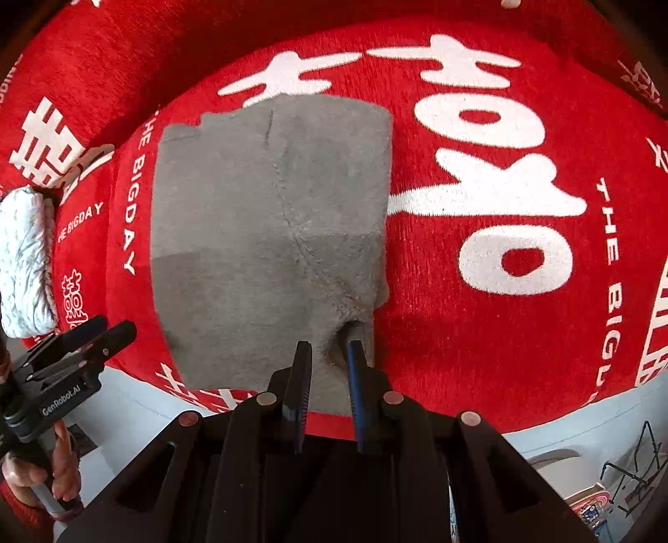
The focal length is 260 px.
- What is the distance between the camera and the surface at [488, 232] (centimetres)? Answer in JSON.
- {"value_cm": 17.5}
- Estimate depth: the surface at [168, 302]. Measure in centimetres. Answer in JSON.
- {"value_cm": 21.1}
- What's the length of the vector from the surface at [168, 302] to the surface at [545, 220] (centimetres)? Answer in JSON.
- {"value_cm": 35.1}
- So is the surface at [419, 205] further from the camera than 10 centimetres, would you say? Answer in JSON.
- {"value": true}
